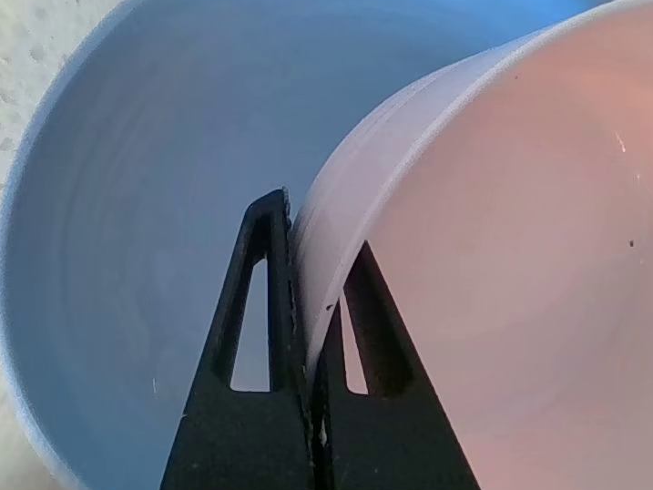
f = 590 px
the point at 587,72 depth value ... 6in
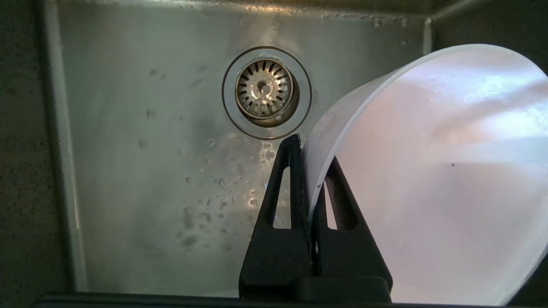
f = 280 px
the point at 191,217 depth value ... 14in
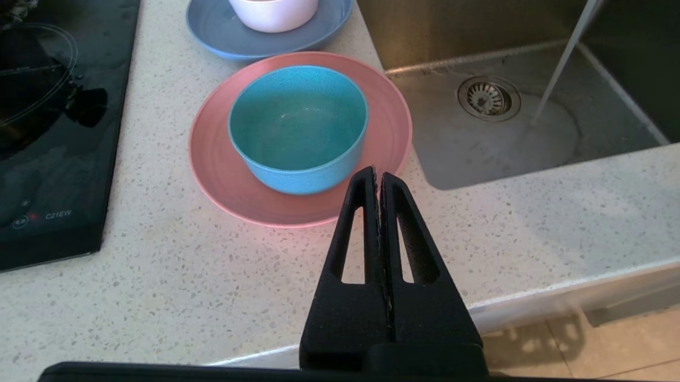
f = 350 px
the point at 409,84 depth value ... 26in
